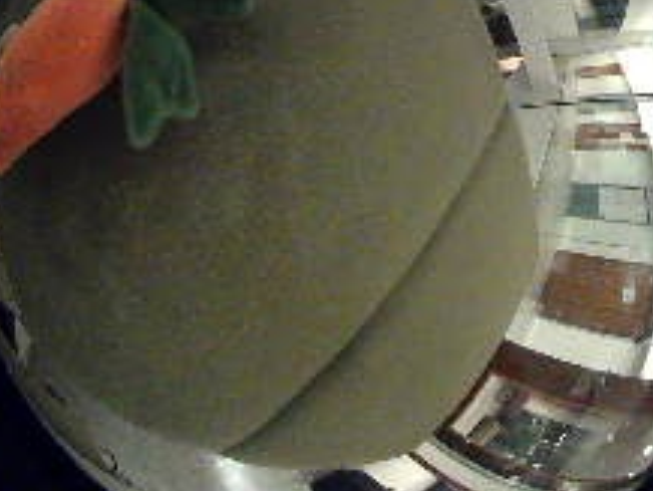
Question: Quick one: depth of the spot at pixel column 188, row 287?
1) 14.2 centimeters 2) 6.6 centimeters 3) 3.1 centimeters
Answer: 1)

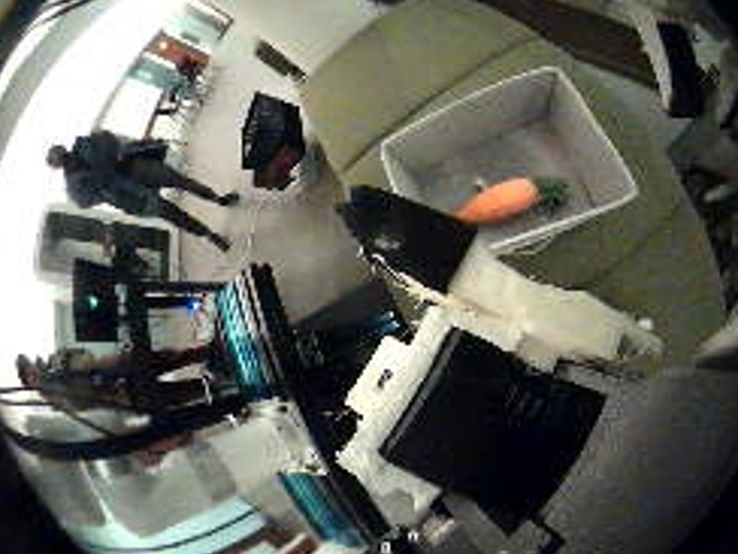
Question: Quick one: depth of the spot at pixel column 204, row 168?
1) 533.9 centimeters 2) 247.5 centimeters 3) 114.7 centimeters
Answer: 2)

